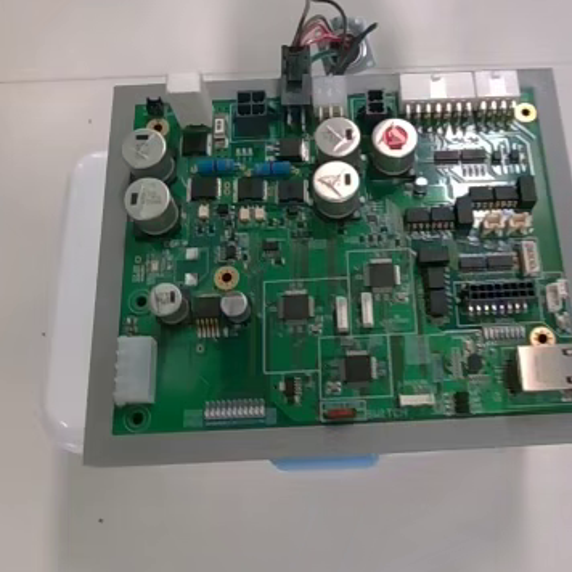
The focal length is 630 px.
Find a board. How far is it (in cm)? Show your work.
Position in the image: (447, 318)
Edge pixels: (125, 265), (560, 250)
Apparent size = sqrt((560 - 125)**2 + (265 - 250)**2) = 435 px
True size ~ 17.1 cm
Distance = focal length * true size / apparent size = 630 * 17.1 / 435 = 24.8 cm
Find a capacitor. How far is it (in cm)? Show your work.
Position in the image: (335, 190)
Edge pixels: (335, 161), (335, 217)
Apparent size = 217 - 161 = 56 px
True size ~ 2.2 cm
Distance = focal length * true size / apparent size = 630 * 2.2 / 56 = 24.8 cm
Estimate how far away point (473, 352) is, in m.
0.24
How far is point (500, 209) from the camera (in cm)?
25.6
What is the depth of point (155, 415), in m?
0.23
